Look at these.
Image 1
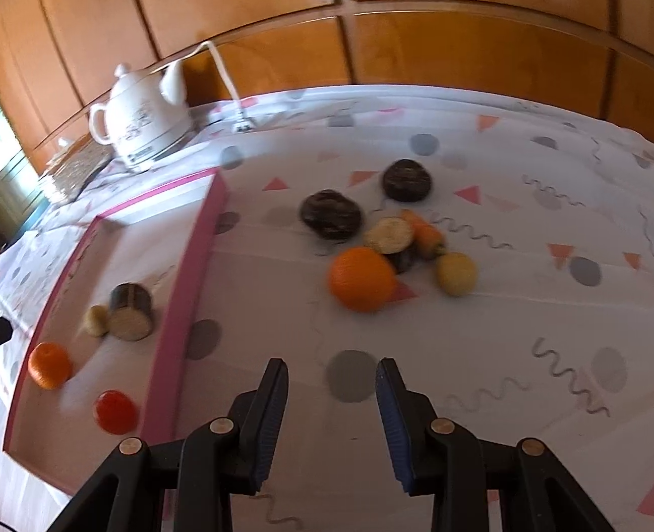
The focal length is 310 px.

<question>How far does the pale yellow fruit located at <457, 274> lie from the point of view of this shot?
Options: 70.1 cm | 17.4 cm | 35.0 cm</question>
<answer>17.4 cm</answer>
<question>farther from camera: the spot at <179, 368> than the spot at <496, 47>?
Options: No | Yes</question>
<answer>No</answer>
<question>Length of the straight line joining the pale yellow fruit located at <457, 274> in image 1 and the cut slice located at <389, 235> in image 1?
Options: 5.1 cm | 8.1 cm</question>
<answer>5.1 cm</answer>
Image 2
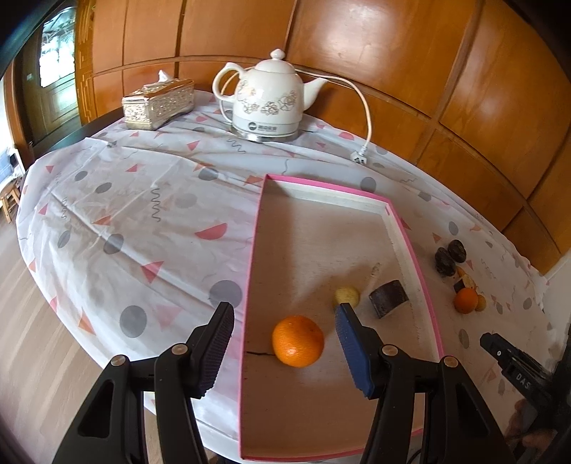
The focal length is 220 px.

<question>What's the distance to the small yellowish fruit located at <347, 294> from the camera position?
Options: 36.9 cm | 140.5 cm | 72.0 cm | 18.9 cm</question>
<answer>18.9 cm</answer>
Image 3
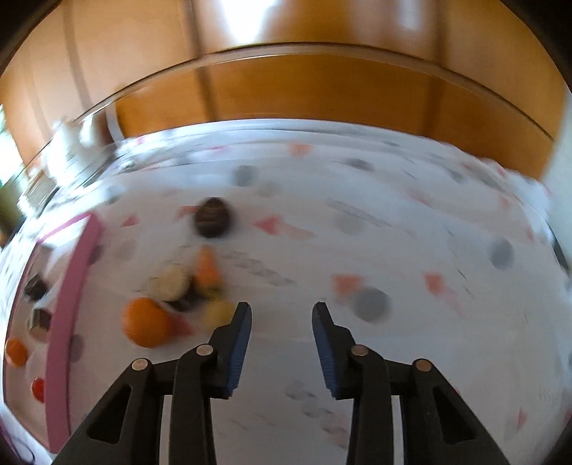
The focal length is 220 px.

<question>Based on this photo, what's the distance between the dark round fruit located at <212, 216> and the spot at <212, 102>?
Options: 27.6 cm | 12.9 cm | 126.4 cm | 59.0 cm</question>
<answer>27.6 cm</answer>
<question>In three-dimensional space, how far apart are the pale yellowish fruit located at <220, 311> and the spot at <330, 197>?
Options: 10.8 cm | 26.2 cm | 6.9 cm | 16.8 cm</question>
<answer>16.8 cm</answer>
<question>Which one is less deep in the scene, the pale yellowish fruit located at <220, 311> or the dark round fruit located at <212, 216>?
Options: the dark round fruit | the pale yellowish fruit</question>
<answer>the pale yellowish fruit</answer>
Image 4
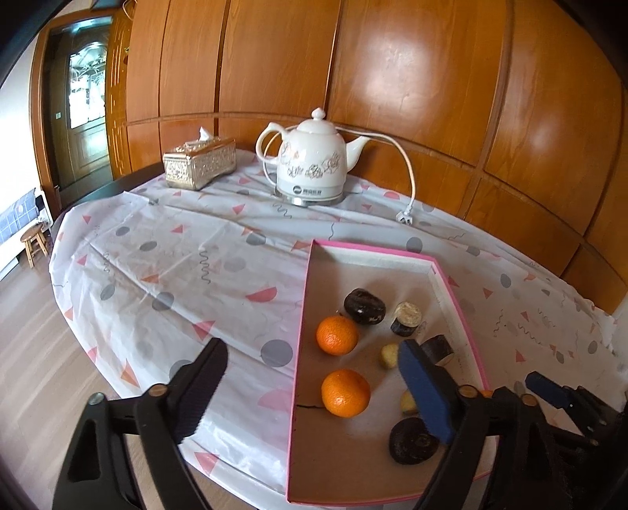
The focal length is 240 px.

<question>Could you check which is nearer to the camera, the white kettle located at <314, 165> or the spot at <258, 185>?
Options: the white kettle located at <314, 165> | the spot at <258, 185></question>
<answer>the white kettle located at <314, 165></answer>
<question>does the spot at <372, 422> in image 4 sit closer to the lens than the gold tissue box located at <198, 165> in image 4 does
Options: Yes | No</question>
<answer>Yes</answer>
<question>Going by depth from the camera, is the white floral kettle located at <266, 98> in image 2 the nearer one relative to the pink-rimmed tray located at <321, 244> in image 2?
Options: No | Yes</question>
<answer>No</answer>
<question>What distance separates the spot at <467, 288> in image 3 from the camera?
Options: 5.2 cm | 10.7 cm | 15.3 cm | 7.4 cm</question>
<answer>15.3 cm</answer>
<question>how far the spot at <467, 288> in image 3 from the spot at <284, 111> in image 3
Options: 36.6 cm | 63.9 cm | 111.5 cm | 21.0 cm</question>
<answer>36.6 cm</answer>
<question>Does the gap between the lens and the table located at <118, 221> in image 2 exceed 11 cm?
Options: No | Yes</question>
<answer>Yes</answer>
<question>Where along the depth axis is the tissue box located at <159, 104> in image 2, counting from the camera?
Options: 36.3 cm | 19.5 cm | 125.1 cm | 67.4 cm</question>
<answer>36.3 cm</answer>
